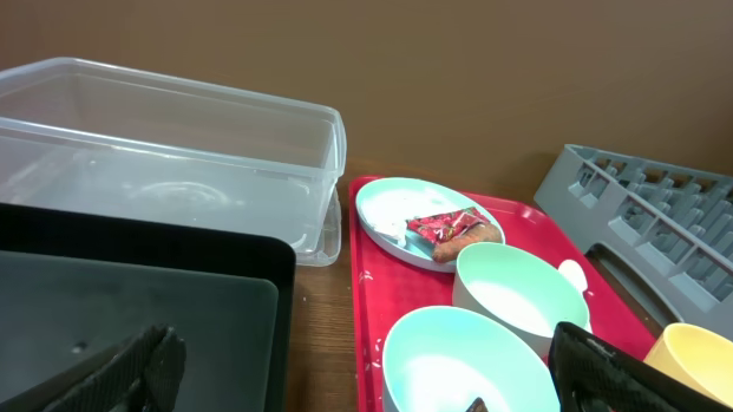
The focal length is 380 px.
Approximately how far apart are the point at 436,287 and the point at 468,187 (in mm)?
280

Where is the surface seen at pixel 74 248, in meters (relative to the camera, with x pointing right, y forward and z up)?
(-0.236, 0.307, -0.034)

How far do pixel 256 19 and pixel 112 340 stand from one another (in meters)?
0.422

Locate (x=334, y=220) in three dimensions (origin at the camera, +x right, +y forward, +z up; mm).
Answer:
(-36, 432, -16)

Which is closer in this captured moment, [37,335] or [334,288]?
[37,335]

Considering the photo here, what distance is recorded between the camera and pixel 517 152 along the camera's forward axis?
0.638 metres

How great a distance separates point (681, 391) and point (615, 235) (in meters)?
0.494

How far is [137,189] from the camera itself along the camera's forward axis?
12.48 inches

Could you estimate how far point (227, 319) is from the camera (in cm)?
29.3

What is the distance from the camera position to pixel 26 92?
0.366m

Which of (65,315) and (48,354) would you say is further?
(65,315)

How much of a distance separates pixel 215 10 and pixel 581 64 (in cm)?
52.6

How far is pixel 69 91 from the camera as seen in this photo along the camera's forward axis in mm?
422

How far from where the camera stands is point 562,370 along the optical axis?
89 millimetres

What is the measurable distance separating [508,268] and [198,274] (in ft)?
0.964

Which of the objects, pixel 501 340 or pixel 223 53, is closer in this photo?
pixel 501 340

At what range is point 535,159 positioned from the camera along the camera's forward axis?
647 millimetres

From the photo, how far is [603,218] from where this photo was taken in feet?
1.652

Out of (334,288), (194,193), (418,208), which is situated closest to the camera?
(194,193)

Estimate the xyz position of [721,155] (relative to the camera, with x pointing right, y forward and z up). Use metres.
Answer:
(0.629, 0.670, 0.090)

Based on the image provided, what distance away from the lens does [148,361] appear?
81mm

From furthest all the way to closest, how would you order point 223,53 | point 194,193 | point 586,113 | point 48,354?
point 586,113 > point 223,53 > point 194,193 > point 48,354

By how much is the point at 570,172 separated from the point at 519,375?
406mm
